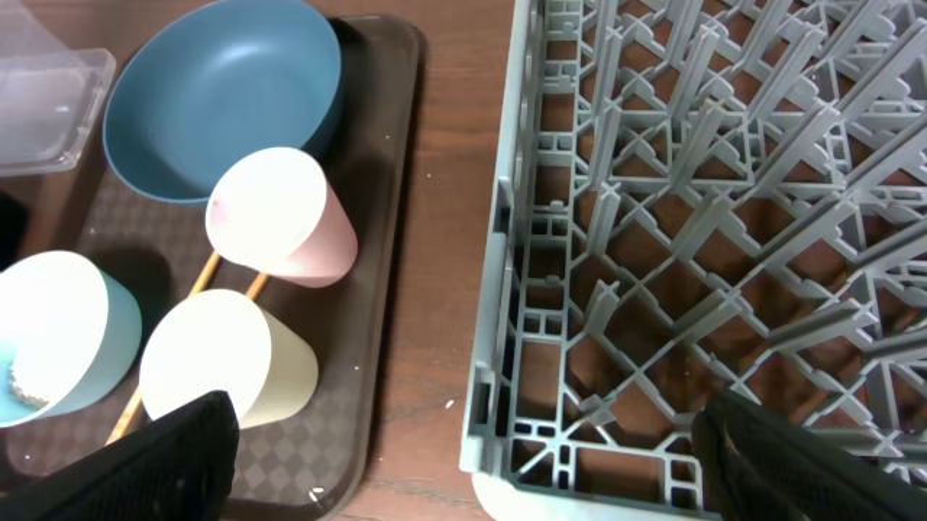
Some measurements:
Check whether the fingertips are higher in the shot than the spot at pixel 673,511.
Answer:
Yes
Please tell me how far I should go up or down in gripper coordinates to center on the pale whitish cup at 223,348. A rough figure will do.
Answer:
Down 76 millimetres
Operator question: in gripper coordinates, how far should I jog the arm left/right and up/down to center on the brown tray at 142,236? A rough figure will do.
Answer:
Left 265 millimetres, then down 73 millimetres
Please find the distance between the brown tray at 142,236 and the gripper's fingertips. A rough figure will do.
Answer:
397 millimetres
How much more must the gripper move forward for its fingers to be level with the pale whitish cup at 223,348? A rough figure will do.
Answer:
134 millimetres
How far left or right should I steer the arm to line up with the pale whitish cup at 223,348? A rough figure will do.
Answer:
Left 127 millimetres
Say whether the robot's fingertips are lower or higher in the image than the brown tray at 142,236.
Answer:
Lower
